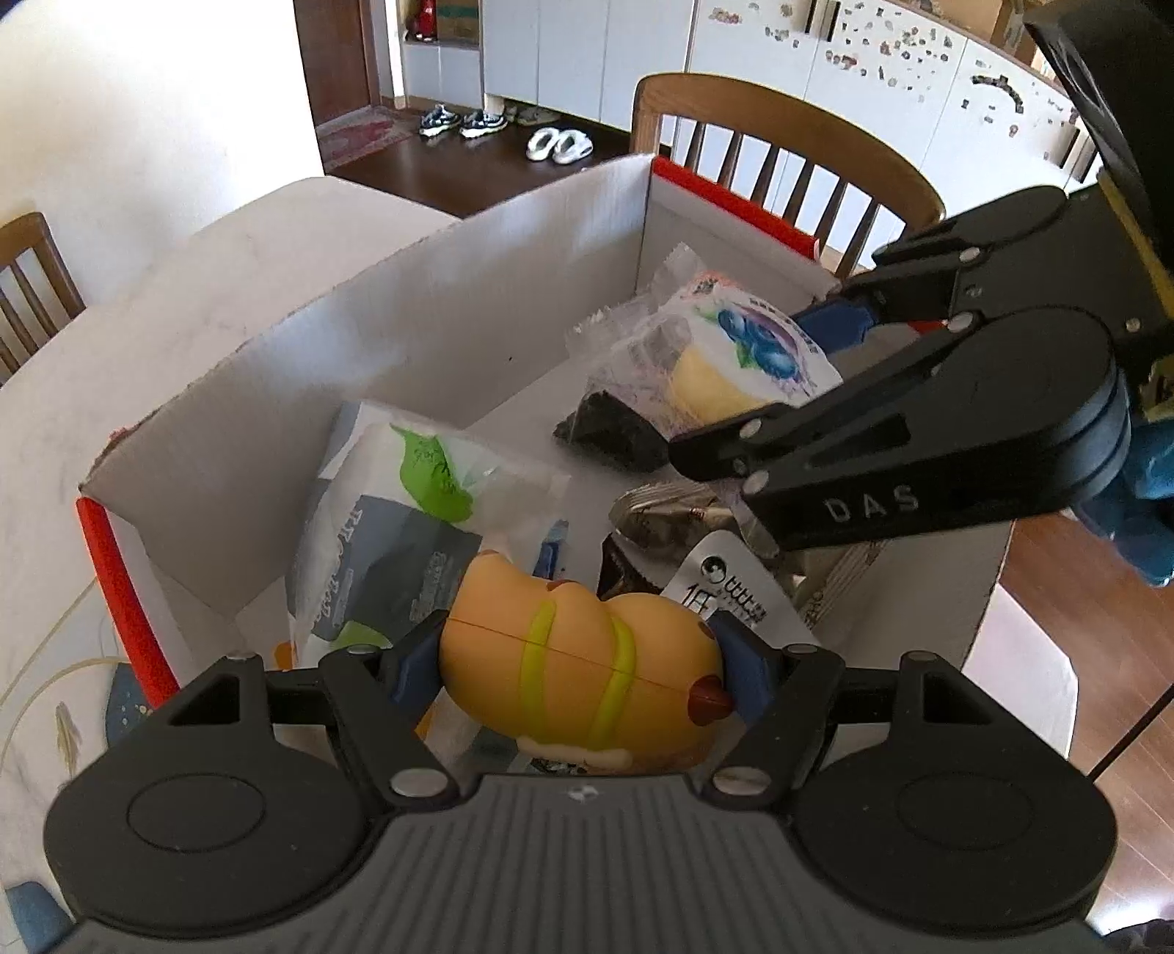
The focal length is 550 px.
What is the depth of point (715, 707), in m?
0.108
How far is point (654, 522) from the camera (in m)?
0.219
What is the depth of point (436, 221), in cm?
36.9
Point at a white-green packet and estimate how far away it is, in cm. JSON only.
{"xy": [411, 528], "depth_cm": 15.7}
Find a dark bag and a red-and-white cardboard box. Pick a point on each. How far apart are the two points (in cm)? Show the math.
Dark bag: pixel (617, 433), depth: about 23.9 cm
Red-and-white cardboard box: pixel (442, 292), depth: about 19.4 cm
Offset in the image plane: about 8.5 cm
Depth offset = 23.9 - 19.4 = 4.5 cm
Straight-line distance = sqrt(offset in the image plane^2 + depth offset^2) = sqrt(8.5^2 + 4.5^2) = 9.6 cm
